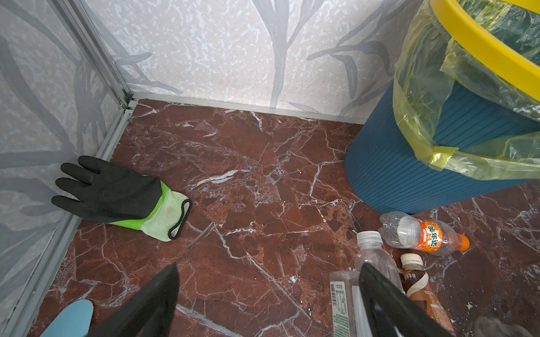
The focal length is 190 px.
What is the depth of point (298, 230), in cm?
36.8
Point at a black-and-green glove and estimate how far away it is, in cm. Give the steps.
Location: (128, 199)
Endpoints: (59, 178), (186, 218)
Size in pixels = √((186 − 59)² + (218 − 178)²) = 133 px
Physical size ≈ 23.6 cm
Depth = focal length × physical size ÷ size in pixels = 190 × 23.6 ÷ 133 = 33.7 cm
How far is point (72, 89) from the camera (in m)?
0.37
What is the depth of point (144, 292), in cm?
7.4
